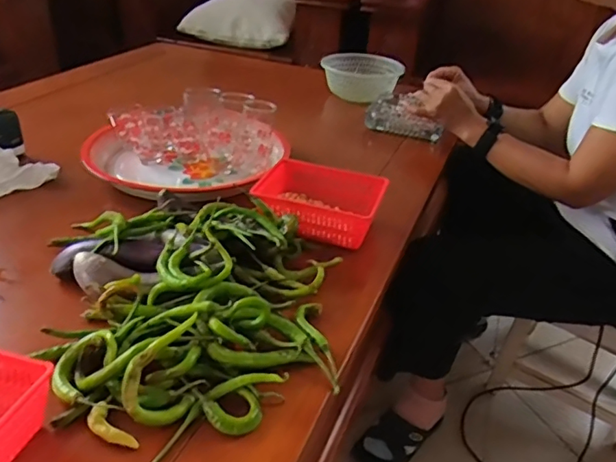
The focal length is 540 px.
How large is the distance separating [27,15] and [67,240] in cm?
146.7

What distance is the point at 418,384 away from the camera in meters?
1.095

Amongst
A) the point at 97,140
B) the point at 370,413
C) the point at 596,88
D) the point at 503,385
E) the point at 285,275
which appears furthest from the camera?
the point at 503,385

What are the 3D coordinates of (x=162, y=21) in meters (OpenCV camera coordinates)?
(-0.555, -0.802, 2.057)

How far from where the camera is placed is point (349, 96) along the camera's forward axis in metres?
1.173

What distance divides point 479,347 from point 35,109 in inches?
45.72

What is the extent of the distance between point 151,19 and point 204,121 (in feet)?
4.531

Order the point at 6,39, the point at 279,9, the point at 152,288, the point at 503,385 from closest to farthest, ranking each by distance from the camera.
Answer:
1. the point at 152,288
2. the point at 503,385
3. the point at 6,39
4. the point at 279,9

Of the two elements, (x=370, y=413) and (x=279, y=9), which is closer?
(x=370, y=413)

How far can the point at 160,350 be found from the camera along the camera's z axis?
465 millimetres

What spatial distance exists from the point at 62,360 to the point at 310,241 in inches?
12.53

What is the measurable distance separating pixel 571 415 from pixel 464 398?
8.75 inches

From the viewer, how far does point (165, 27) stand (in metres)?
2.072

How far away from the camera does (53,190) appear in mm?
781

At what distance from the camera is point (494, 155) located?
0.965 m

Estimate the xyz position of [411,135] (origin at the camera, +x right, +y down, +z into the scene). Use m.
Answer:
(0.197, -0.183, 1.027)

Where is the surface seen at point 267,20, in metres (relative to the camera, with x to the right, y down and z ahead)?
(-0.149, -0.783, 1.996)

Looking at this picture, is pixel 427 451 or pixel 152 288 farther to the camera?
pixel 427 451

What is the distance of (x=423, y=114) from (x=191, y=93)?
1.384 ft

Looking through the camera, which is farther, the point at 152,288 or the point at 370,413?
the point at 370,413

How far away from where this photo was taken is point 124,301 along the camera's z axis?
19.61 inches

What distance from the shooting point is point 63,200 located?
78.2 cm

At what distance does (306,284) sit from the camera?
1.971 feet
